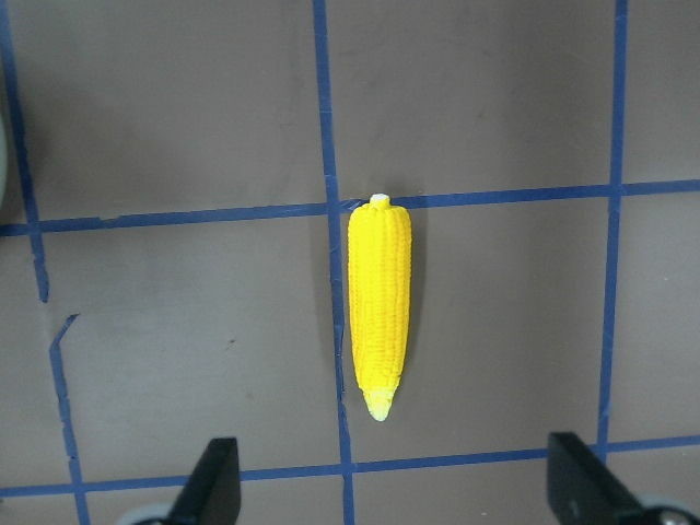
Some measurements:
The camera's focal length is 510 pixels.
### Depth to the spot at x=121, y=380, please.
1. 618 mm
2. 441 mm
2

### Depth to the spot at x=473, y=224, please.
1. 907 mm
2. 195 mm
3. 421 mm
3

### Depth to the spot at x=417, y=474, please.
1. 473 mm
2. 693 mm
1

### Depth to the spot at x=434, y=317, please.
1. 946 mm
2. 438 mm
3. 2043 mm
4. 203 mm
2

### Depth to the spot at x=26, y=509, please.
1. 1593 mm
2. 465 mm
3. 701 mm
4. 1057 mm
2

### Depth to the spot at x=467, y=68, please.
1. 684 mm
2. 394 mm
2

